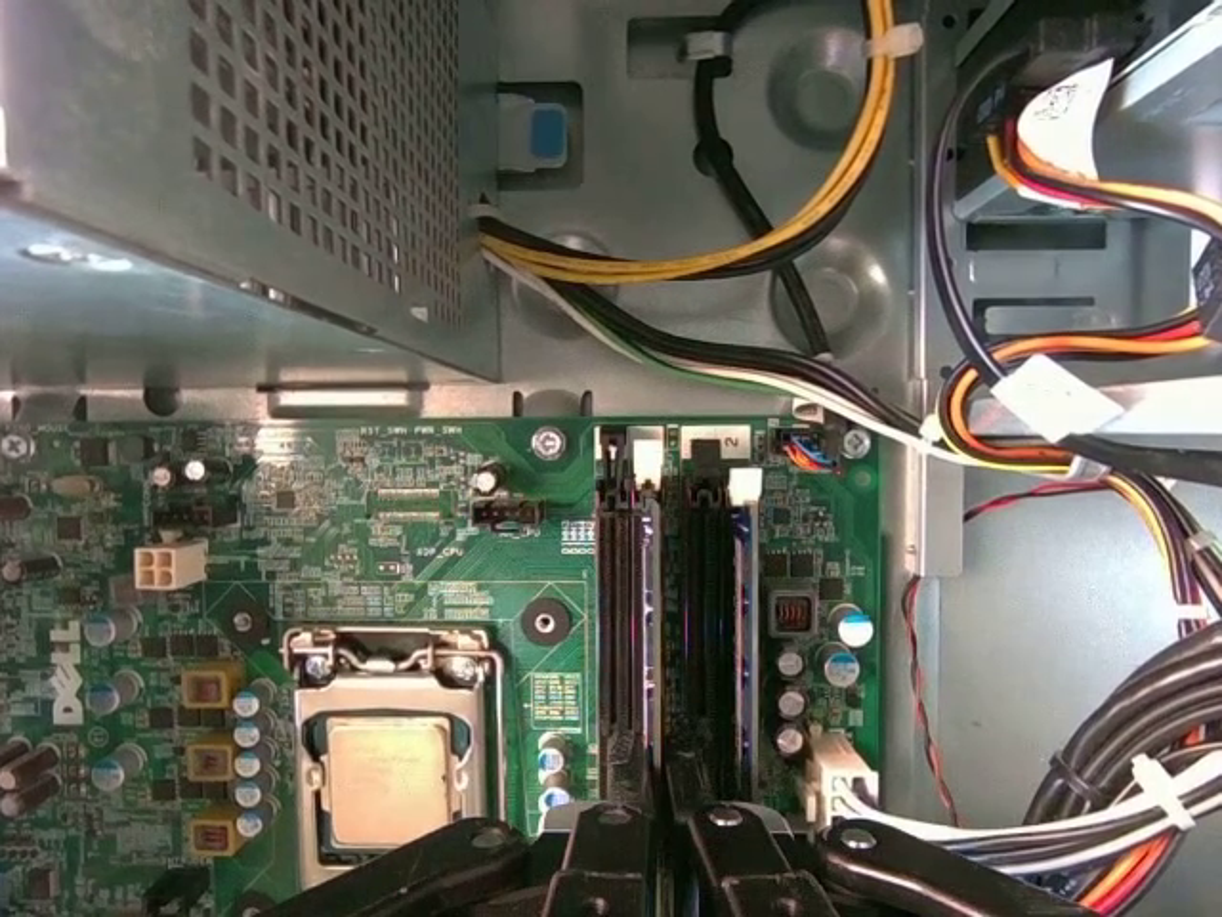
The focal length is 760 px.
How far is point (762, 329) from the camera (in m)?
0.188
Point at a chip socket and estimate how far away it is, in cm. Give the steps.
Position in the image: (390, 774)
Endpoints: (295, 759), (501, 742)
Size in the image = √((501 − 295)² + (759 − 742)²) = 207 px
Real size ≈ 4.9 cm
Depth = focal length × real size / size in the image = 760 × 4.9 / 207 = 18.0 cm
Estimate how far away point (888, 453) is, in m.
0.185
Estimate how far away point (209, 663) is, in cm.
18.3
